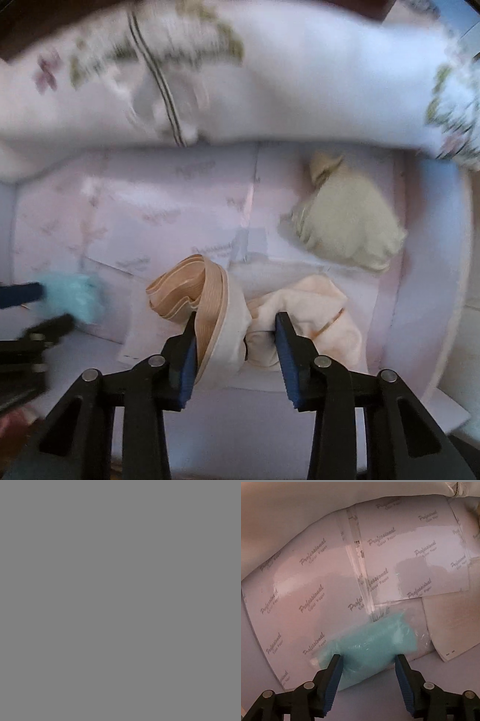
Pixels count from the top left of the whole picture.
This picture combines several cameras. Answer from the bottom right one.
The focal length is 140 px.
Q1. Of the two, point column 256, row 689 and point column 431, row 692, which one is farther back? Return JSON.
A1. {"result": "point column 256, row 689"}

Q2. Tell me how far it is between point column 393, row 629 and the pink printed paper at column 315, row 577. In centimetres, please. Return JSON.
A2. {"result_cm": 8.2}

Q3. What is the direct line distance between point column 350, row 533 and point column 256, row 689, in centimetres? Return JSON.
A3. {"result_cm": 22.5}

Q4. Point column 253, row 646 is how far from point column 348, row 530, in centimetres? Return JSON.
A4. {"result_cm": 16.1}

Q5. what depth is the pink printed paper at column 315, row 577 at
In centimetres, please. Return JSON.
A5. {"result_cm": 12.5}

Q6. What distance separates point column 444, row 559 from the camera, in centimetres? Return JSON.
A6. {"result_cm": 12.7}

